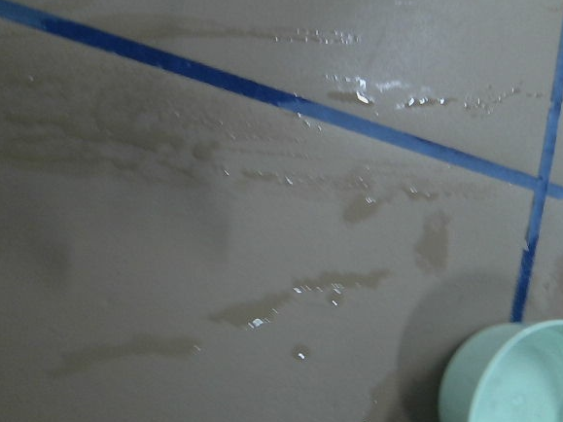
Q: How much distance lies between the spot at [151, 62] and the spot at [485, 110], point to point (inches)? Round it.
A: It comes to 8in.
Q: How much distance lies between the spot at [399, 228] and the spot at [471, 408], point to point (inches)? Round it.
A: It comes to 4in.
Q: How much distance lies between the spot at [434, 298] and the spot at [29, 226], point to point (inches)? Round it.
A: It comes to 9in.
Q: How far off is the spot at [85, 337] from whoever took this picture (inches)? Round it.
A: Looks like 9in.
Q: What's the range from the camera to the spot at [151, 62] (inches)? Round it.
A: The spot at [151, 62] sits about 10in away.
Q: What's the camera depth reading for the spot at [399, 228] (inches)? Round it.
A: 11in, roughly.
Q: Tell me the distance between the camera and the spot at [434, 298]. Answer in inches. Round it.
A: Maybe 11in.
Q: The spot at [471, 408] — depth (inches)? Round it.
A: Roughly 10in.
